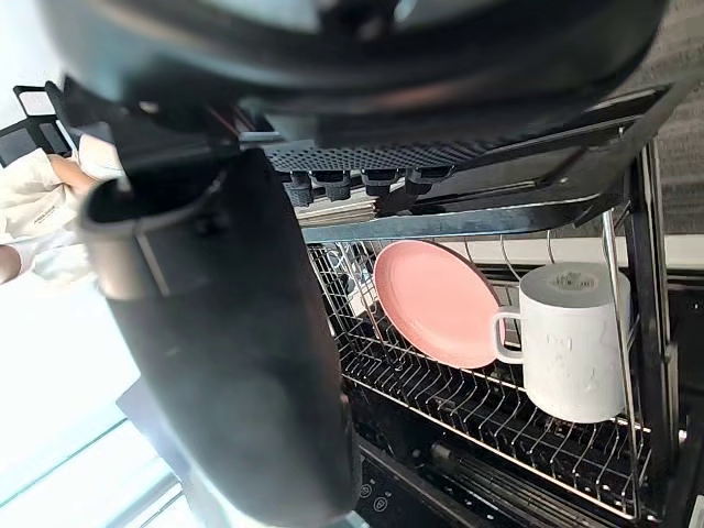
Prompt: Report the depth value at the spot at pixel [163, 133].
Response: 5.2 centimeters.

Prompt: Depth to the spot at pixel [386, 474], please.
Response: 39.2 centimeters.

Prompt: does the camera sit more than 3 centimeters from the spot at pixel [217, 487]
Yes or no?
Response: Yes.

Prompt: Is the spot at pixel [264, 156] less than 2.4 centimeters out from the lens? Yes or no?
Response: No.

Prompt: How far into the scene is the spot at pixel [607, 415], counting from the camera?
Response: 26.0 centimeters.

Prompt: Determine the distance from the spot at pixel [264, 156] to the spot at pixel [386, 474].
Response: 42.7 centimeters.

